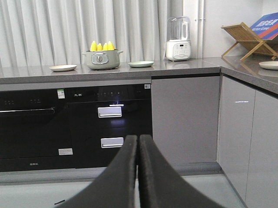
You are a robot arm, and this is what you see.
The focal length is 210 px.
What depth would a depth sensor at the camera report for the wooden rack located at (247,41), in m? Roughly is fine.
1.7 m
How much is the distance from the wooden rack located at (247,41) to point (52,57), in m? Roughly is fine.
1.7 m
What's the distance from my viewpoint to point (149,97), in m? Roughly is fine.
1.5 m
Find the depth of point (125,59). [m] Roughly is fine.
2.0 m
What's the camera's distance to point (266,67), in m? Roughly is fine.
1.2 m
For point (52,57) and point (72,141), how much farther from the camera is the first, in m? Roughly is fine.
0.5 m
